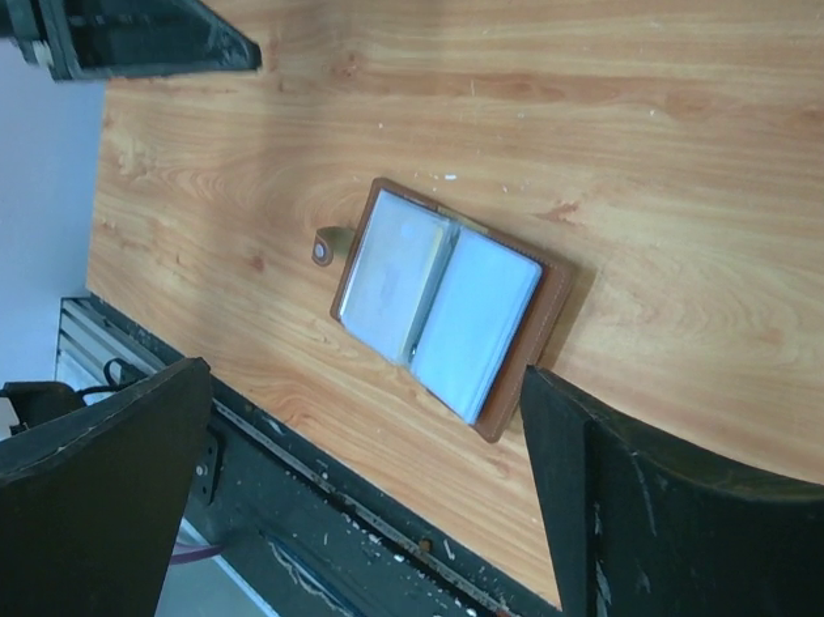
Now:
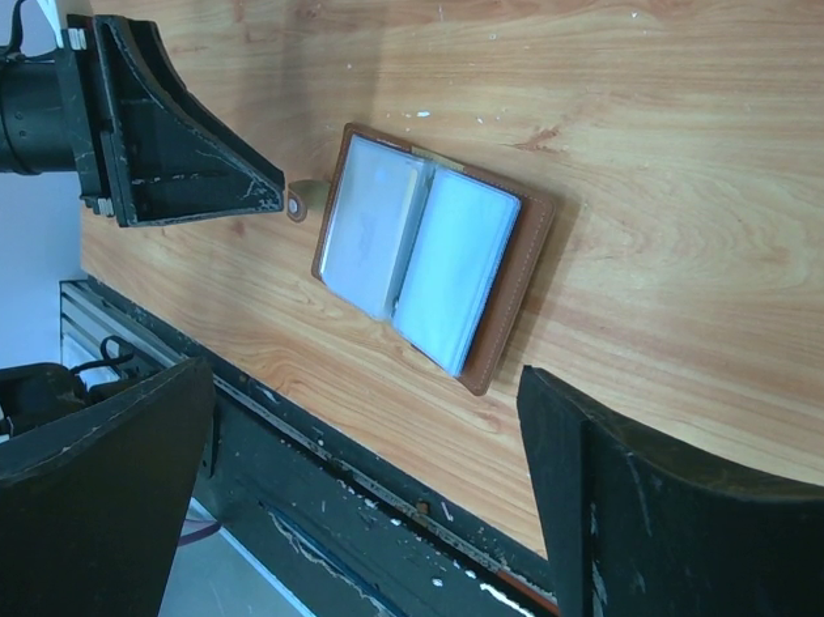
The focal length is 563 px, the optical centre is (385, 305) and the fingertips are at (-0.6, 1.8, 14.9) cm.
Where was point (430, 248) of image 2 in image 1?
[451, 302]
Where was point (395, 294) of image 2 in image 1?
[414, 341]
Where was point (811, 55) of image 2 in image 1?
[806, 166]
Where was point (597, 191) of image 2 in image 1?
[611, 264]
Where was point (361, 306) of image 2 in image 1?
[379, 349]
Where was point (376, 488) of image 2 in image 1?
[378, 523]
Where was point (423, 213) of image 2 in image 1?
[445, 269]
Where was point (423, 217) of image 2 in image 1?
[445, 273]
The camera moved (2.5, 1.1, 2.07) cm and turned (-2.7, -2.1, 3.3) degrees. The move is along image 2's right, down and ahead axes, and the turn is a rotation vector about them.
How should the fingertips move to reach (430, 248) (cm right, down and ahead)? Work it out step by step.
Same point in image 1: (451, 302)
Lens distortion: small
With the camera's turn undone = (451, 302) rotated by (2.7, 2.1, -3.3) degrees = (471, 271)
Shift in x = 471 - 430 = 41 px
Pixels from centre = 471 - 385 = 86 px
Depth = (focal length · move right - pixels from centre · move ahead) / shift = (563 · 2.5 - 86 · 2.07) / 41 = (1407.5 - 178.02) / 41 = 1229.48 / 41 = 30.0 cm
Right of the camera = (x - centre x) · depth / focal length = (430 - 385) · 30.0 / 563 = 2.4 cm
Down from the camera = (y - centre y) · depth / focal length = (248 - 305) · 30.0 / 563 = -3.0 cm
Offset = (right, down, depth) - fingertips = (2.4, -3.0, 30.0) - (-0.6, 1.8, 14.9) = (3.0, -4.8, 15.1) cm
Would the fingertips close on that exact spot? no
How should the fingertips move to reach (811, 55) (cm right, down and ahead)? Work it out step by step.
Same point in image 1: (806, 166)
Lens distortion: small
With the camera's turn undone = (806, 166) rotated by (2.7, 2.1, -3.3) degrees = (835, 107)
Shift in y = 107 - 55 = 52 px
Pixels from centre = 107 - 305 = -198 px
Depth = (focal length · move down - pixels from centre · move ahead) / shift = (563 · 1.1 - (-198) · 2.07) / 52 = (619.3 - (-409.86)) / 52 = 1029.16 / 52 = 19.8 cm
Right of the camera ≈ 15.2 cm
Down from the camera ≈ -8.9 cm
Offset = (right, down, depth) - fingertips = (15.2, -8.9, 19.8) - (-0.6, 1.8, 14.9) = (15.8, -10.7, 4.9) cm
Would the fingertips close on that exact spot? no
